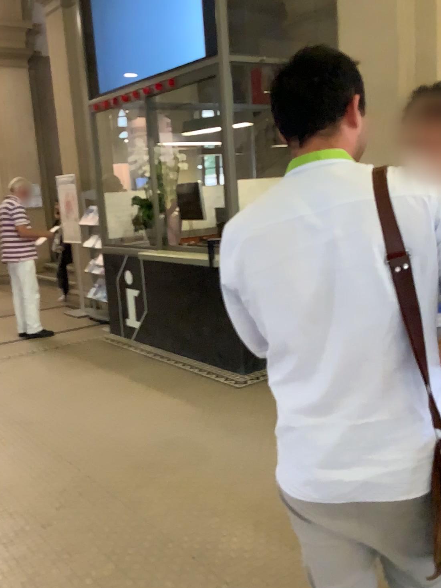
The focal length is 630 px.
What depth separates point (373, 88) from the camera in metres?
4.55

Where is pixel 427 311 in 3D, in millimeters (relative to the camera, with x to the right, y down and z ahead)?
(399, 33, 1225)

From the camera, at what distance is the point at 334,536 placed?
1.42m

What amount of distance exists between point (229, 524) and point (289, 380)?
1.78 metres

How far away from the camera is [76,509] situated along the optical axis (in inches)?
123

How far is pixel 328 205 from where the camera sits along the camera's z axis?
1.25 metres

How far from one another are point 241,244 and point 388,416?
466 mm

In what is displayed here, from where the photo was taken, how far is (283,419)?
1418 mm

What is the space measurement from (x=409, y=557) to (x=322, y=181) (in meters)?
0.88

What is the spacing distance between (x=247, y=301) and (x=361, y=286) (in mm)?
265

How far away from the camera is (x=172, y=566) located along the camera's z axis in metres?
2.60

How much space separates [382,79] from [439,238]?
12.2ft

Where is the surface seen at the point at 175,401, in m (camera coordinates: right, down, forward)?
(-0.33, 0.79, 4.67)

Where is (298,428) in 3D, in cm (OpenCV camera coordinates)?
(17, 29, 136)

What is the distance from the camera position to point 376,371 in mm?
1261

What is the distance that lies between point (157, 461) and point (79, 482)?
0.46 metres

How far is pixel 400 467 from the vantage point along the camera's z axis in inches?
51.5

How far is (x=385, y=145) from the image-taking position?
4.67 metres
